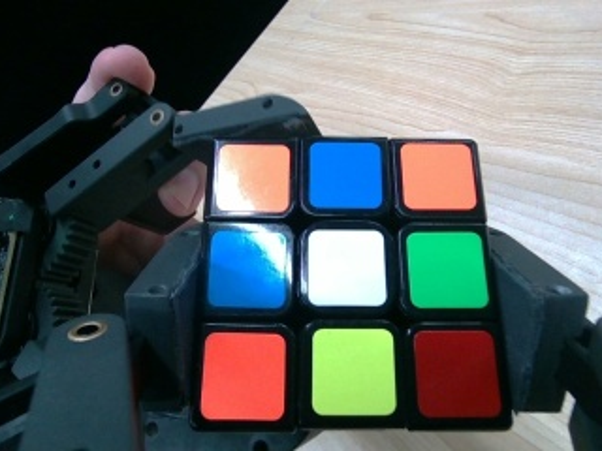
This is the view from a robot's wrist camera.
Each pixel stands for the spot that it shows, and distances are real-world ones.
> Quick check: how far is pixel column 418, row 190 from pixel column 582, row 282?
12.4 cm or so.
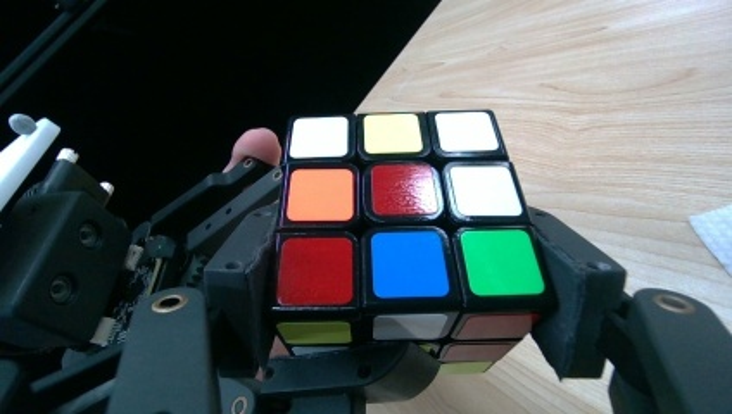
> Quick check: how far is pixel column 693, row 306 from pixel column 687, row 145?
18.1 cm or so.
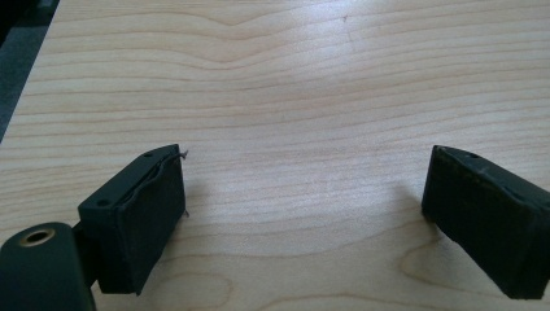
> Quick check: how far is pixel column 282, row 179 from pixel column 18, row 162?
10.5 cm or so.
